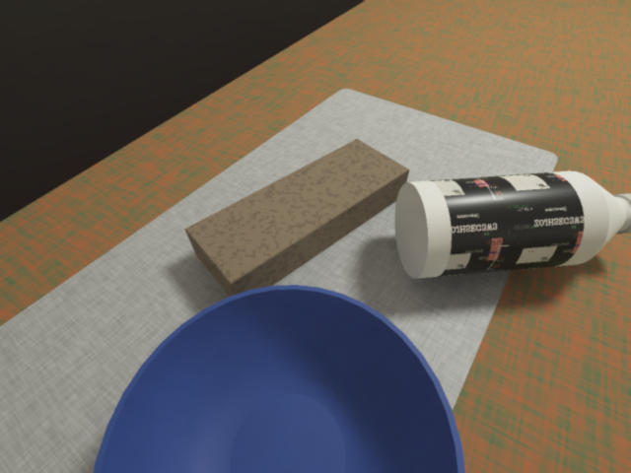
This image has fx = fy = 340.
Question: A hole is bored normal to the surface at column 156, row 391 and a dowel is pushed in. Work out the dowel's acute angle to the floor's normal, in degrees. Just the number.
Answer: 66

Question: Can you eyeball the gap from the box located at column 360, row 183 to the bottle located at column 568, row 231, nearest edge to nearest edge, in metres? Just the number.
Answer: 0.02

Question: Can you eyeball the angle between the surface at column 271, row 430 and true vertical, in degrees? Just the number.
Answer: 90

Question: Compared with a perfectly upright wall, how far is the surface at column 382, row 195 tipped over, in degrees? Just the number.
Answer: 0

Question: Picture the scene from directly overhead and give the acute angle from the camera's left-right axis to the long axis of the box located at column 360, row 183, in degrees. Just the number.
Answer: 41

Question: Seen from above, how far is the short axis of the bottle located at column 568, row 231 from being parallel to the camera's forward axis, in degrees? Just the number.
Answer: 6

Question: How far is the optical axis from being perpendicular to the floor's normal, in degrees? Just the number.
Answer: 49

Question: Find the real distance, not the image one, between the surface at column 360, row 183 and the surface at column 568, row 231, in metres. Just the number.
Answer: 0.15

